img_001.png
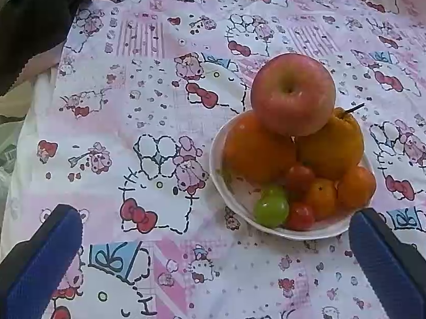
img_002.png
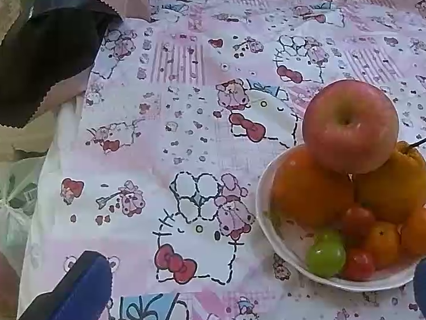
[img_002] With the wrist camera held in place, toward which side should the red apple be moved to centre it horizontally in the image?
Left
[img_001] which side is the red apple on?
Right
